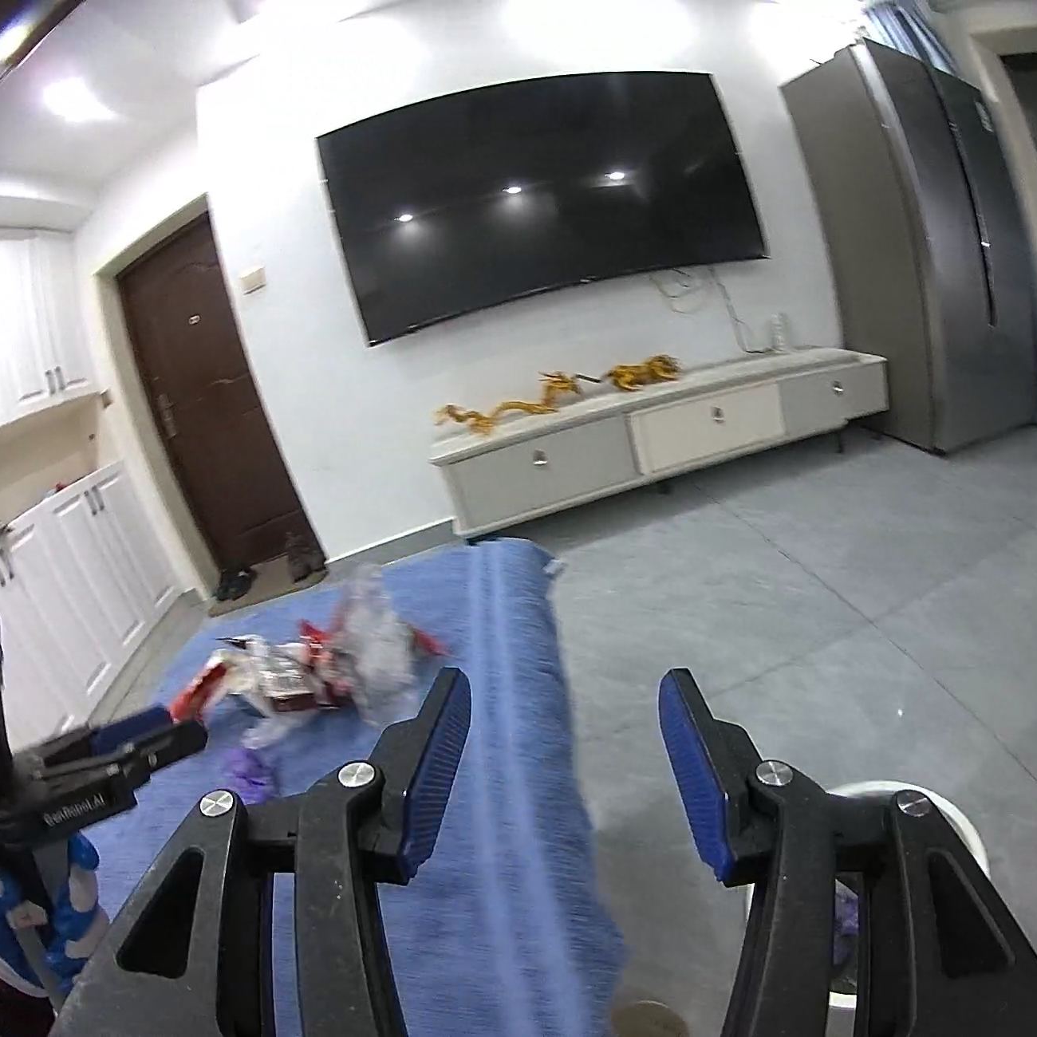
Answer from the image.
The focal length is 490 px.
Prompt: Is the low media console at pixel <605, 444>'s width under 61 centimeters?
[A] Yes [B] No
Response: [A] Yes

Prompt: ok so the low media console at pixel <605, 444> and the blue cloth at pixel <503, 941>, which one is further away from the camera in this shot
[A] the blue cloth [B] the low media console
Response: [B] the low media console

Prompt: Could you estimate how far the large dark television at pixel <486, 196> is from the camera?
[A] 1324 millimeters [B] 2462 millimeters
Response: [A] 1324 millimeters

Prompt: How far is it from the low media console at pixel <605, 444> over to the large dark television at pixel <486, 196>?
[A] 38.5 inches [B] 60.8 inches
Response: [A] 38.5 inches

